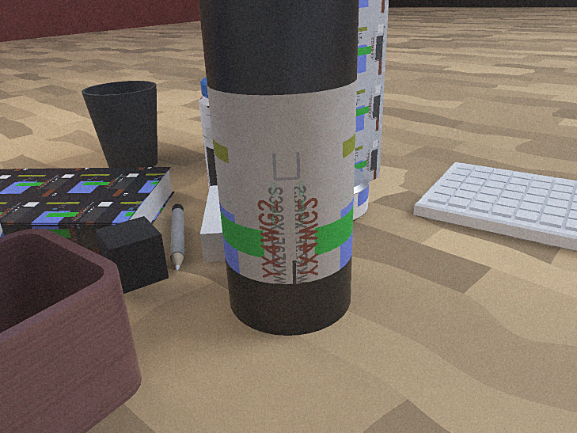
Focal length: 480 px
| depth of the block located at (134, 252) | 351 mm. |
| lens-to-marker located at (177, 236) distance | 413 mm. |
| camera-to-cup located at (125, 122) distance | 556 mm. |
| the spot at (354, 226) camera depth | 443 mm. |
| depth to the spot at (243, 260) | 297 mm. |
| point-to-point distance the cup located at (125, 122)–the spot at (335, 294) | 367 mm. |
